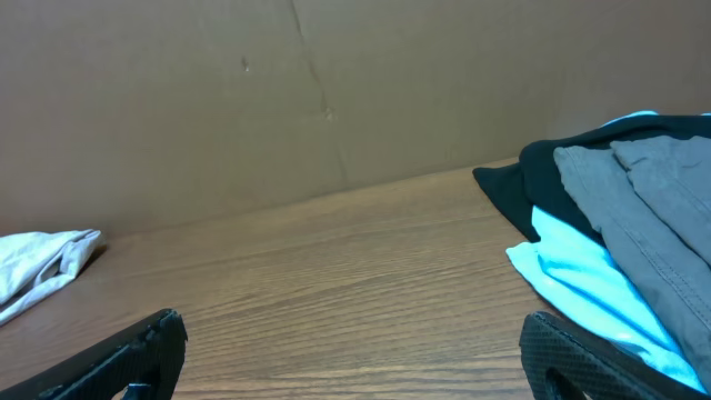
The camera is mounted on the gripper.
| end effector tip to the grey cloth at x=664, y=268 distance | 0.295 meters |
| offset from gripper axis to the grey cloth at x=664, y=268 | 0.235 meters to the right; 0.089 meters down |
